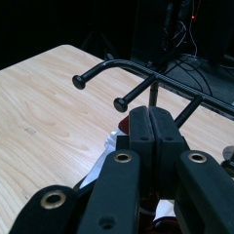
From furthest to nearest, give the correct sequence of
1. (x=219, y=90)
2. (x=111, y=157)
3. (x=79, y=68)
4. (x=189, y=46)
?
(x=189, y=46) > (x=219, y=90) > (x=79, y=68) > (x=111, y=157)

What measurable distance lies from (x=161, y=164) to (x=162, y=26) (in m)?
1.569

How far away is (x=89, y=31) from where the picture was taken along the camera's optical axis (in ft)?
4.944

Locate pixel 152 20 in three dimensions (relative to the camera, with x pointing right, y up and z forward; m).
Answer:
(0.241, 0.645, 1.406)

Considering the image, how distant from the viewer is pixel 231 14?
129.4 centimetres

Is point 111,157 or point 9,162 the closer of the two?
point 111,157

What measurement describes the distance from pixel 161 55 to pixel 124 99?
5.265 ft

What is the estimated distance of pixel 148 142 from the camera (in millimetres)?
79

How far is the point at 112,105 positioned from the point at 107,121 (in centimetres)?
4.6

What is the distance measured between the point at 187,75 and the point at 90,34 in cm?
80.3

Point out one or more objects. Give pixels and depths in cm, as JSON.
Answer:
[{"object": "rack", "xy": [197, 91], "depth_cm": 16.8}]

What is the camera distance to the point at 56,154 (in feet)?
1.176

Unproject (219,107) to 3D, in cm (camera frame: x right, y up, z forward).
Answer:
(8.0, 0.7, 16.0)

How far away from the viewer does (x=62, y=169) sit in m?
0.338

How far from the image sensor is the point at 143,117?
99mm

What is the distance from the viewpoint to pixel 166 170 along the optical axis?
0.079 meters

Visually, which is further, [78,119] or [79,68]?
[79,68]

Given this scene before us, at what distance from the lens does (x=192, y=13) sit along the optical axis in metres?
1.668
